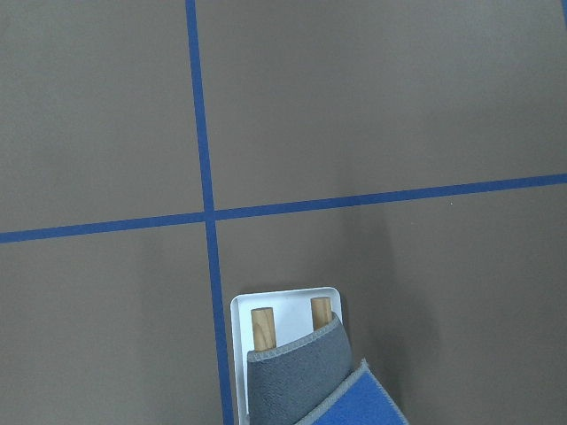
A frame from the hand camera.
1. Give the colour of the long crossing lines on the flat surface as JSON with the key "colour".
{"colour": "blue"}
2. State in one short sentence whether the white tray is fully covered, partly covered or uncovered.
The white tray is partly covered.
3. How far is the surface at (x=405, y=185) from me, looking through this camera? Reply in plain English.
The camera is separated from the surface at (x=405, y=185) by 42.0 centimetres.
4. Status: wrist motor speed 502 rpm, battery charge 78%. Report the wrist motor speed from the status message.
502 rpm
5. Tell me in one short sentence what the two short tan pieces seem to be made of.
They seem to be made of wood.
